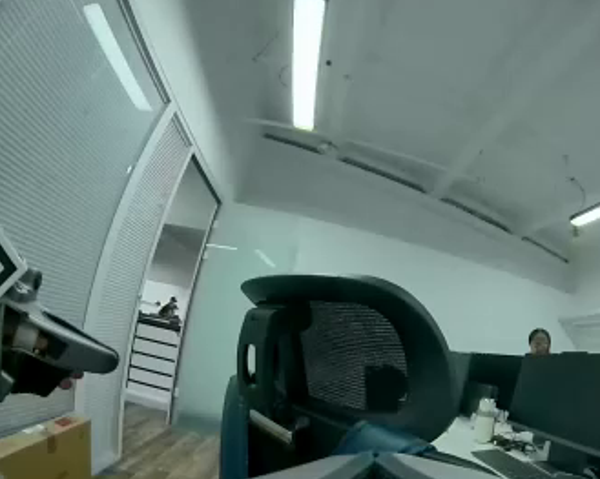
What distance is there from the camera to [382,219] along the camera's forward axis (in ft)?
10.70

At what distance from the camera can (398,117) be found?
2.78 metres

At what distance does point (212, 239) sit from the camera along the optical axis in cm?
306.9

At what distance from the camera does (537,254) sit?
10.284 feet

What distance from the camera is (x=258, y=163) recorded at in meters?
3.52

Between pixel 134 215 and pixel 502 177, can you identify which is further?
pixel 502 177

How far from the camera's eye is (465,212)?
3347 mm

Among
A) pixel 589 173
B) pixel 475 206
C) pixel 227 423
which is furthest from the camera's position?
pixel 475 206

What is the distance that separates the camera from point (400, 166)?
345.7 cm

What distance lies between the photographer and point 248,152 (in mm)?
3405

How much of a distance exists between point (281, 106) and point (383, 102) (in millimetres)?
1100

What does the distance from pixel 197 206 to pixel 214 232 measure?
0.33 meters

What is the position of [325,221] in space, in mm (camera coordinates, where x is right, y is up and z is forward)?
(283, 210, 3209)

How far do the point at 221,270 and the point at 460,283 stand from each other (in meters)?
2.72

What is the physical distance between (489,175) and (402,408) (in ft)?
11.59

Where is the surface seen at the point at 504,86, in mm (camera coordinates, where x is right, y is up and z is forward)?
(1592, 1434, 1919)

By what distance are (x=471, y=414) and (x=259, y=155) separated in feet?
11.41

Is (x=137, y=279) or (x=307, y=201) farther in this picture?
(x=307, y=201)

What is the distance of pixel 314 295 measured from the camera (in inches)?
10.57

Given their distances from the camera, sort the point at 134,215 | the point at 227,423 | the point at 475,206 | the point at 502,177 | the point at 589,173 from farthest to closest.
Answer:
the point at 475,206 → the point at 502,177 → the point at 589,173 → the point at 134,215 → the point at 227,423

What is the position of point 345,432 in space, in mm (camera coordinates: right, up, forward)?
(34, -173, 207)

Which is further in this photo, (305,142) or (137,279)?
(305,142)

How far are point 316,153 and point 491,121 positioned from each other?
2.06 m
